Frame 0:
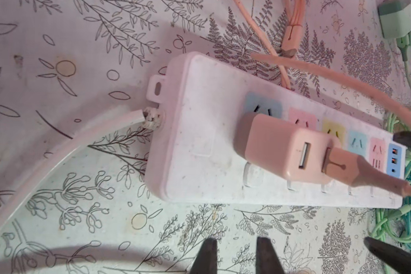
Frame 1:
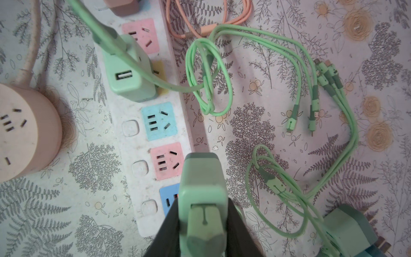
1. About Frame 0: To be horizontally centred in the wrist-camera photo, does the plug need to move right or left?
left
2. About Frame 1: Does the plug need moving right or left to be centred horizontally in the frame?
right
